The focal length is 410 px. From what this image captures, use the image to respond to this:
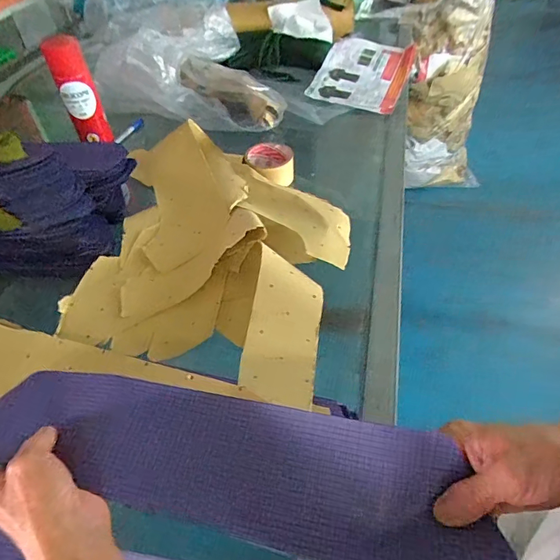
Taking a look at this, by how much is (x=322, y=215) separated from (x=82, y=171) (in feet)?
1.16

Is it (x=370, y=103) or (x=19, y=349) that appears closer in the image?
(x=19, y=349)

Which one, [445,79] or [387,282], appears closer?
[387,282]

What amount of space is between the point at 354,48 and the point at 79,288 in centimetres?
86.1

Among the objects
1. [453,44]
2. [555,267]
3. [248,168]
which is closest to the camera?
[248,168]

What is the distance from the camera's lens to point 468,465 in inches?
12.52

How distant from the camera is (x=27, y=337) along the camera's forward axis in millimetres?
520

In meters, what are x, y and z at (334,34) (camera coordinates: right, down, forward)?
(0.137, -0.618, 1.041)

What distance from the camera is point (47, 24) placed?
1400mm

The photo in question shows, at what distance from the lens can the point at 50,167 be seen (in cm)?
54.8

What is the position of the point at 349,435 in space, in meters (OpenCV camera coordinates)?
(0.057, 0.126, 0.337)

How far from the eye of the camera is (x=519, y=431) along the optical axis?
0.32m

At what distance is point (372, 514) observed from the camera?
1.043 feet

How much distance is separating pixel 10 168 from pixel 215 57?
0.61m

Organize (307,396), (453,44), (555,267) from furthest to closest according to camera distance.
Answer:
1. (555,267)
2. (453,44)
3. (307,396)

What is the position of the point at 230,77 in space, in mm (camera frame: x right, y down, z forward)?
(-105, -429, 873)

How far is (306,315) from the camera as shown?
0.53 m

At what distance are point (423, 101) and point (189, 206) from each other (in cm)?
108.7

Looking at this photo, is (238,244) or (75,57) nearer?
(238,244)

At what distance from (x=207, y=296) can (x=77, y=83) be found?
1.652ft

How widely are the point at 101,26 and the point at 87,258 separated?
3.306 feet

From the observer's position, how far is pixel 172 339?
21.27 inches

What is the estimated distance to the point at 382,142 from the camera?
0.82 m
